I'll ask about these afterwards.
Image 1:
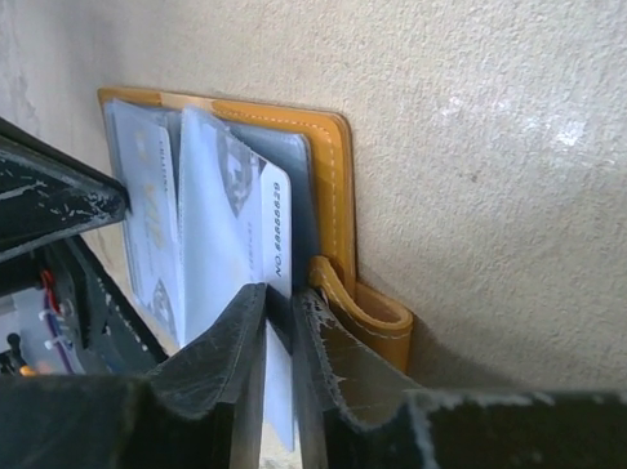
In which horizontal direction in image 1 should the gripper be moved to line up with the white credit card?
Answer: Left
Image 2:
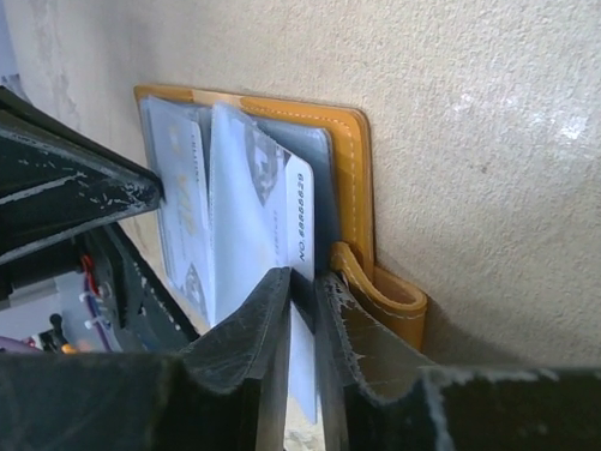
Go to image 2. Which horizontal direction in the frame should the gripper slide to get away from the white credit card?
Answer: Right
